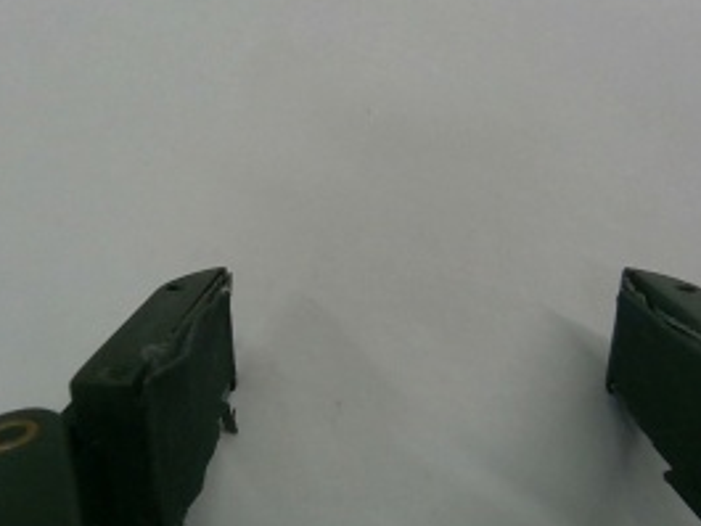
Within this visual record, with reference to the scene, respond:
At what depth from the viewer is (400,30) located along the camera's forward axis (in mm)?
158

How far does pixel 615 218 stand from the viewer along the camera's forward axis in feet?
0.415

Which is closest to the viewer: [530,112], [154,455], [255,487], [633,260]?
[154,455]

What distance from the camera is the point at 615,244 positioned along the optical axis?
0.123 metres

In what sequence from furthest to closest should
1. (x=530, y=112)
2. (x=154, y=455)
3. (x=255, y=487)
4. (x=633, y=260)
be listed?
(x=530, y=112), (x=633, y=260), (x=255, y=487), (x=154, y=455)

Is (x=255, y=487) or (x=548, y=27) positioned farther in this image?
(x=548, y=27)

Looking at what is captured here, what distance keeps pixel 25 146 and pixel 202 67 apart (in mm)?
47

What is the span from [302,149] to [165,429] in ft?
0.274

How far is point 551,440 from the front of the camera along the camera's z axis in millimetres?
104

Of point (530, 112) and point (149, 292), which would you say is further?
point (530, 112)

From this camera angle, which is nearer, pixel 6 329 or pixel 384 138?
pixel 6 329

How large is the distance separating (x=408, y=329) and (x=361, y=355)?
0.011m

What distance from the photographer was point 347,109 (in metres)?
0.142

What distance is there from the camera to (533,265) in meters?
0.121

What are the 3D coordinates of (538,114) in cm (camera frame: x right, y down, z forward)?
(4.7, -3.7, 14.1)

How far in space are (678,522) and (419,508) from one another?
0.150 ft

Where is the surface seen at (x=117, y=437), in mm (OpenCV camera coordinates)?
(-26, 19, 64)

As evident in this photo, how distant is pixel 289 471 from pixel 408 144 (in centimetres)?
7.8

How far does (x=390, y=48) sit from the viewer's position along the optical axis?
15.4 cm

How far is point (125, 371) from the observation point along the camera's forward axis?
0.213ft

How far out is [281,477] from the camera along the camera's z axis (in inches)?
3.97

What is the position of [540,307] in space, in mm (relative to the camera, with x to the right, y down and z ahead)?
(39, 9, 117)

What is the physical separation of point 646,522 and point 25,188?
0.144 metres
